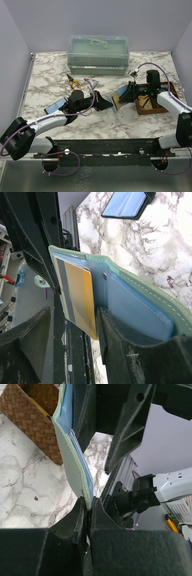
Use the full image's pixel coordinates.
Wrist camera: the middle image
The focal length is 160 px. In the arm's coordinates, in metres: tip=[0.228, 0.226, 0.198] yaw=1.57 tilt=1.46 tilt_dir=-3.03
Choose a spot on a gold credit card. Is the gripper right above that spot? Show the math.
Gold credit card: pixel (80, 300)
Going straight down, the gripper lands at: (83, 312)
Gap right in the picture ≈ 0.005 m
Gap up in the picture ≈ 0.009 m
Picture right, in the arm's axes = (cos(yaw), sin(yaw)) = (cos(1.57), sin(1.57)) = (0.001, 1.000)
Picture up, in the arm's axes = (-sin(yaw), cos(yaw)) = (-1.000, 0.001)
Move = gap right * picture right + gap up * picture up = 0.005 * (0.001, 1.000) + 0.009 * (-1.000, 0.001) = (-0.009, 0.005) m
Target = tip + move = (0.228, 0.226) + (-0.009, 0.005) = (0.219, 0.231) m
Length of the move = sqrt((-0.009)^2 + 0.005^2) = 0.010 m
Lined up (within 0.02 m)? 0.010 < 0.02, so yes
